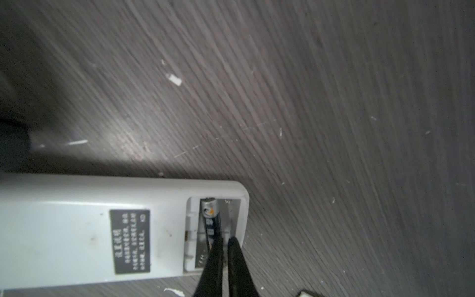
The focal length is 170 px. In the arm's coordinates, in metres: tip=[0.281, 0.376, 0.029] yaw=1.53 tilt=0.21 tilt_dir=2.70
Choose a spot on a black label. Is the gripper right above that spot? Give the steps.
Black label: at (129, 221)
Where the gripper would land: (225, 240)
Error right in the picture ≈ -0.046 m
Error up in the picture ≈ 0.022 m
Picture right, in the arm's axes = (cos(yaw), sin(yaw)) = (cos(1.53), sin(1.53)) = (0.041, 0.999)
Picture up, in the arm's axes = (-sin(yaw), cos(yaw)) = (-0.999, 0.041)
Move = error right × picture right + error up × picture up = -0.046 × (0.041, 0.999) + 0.022 × (-0.999, 0.041) = (-0.024, -0.045) m
Goal = tip + move = (0.281, 0.376) + (-0.024, -0.045) = (0.257, 0.331) m
Length of the move = √((-0.024)² + (-0.045)²) = 0.051 m
Lined up (within 0.02 m)? 0.051 ≥ 0.02, so no
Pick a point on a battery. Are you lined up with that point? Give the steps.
Battery: at (210, 207)
Where the gripper would land: (225, 240)
Error right in the picture ≈ -0.008 m
Error up in the picture ≈ 0.025 m
Picture right, in the arm's axes = (cos(yaw), sin(yaw)) = (cos(1.53), sin(1.53)) = (0.041, 0.999)
Picture up, in the arm's axes = (-sin(yaw), cos(yaw)) = (-0.999, 0.041)
Move = error right × picture right + error up × picture up = -0.008 × (0.041, 0.999) + 0.025 × (-0.999, 0.041) = (-0.025, -0.007) m
Goal = tip + move = (0.281, 0.376) + (-0.025, -0.007) = (0.256, 0.369) m
Length of the move = √((-0.025)² + (-0.007)²) = 0.026 m
Lined up (within 0.02 m)? 0.026 ≥ 0.02, so no
